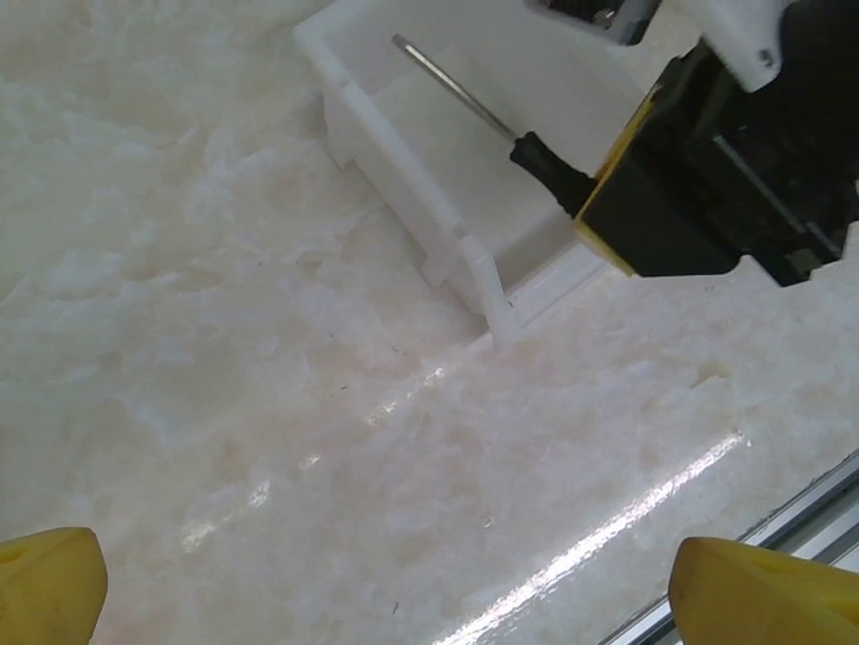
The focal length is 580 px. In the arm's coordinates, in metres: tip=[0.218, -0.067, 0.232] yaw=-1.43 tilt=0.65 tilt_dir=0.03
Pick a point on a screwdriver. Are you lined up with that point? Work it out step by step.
Screwdriver: pixel (540, 157)
Spot straight below the gripper: (353, 493)
Offset right in the picture ≈ 0.076 m
Offset up in the picture ≈ 0.147 m
Picture right, in the arm's axes = (cos(yaw), sin(yaw)) = (cos(-1.43), sin(-1.43)) = (0.140, -0.990)
Picture up, in the arm's axes = (-sin(yaw), cos(yaw)) = (0.990, 0.140)
Move = offset right × picture right + offset up × picture up = 0.076 × (0.140, -0.990) + 0.147 × (0.990, 0.140) = (0.156, -0.055) m
New position = tip + move = (0.218, -0.067) + (0.156, -0.055) = (0.374, -0.122) m
Length of the move = √(0.156² + (-0.055)²) = 0.165 m
Lined up (within 0.02 m)? 0.165 ≥ 0.02, so no
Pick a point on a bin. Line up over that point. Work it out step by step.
Bin: pixel (401, 175)
Spot straight below the gripper: (353, 493)
Offset right in the picture ≈ 0.017 m
Offset up in the picture ≈ 0.147 m
Picture right, in the arm's axes = (cos(yaw), sin(yaw)) = (cos(-1.43), sin(-1.43)) = (0.140, -0.990)
Picture up, in the arm's axes = (-sin(yaw), cos(yaw)) = (0.990, 0.140)
Move = offset right × picture right + offset up × picture up = 0.017 × (0.140, -0.990) + 0.147 × (0.990, 0.140) = (0.148, 0.004) m
New position = tip + move = (0.218, -0.067) + (0.148, 0.004) = (0.366, -0.063) m
Length of the move = √(0.148² + 0.004²) = 0.148 m
Already lined up (within 0.02 m)? 0.148 ≥ 0.02, so no
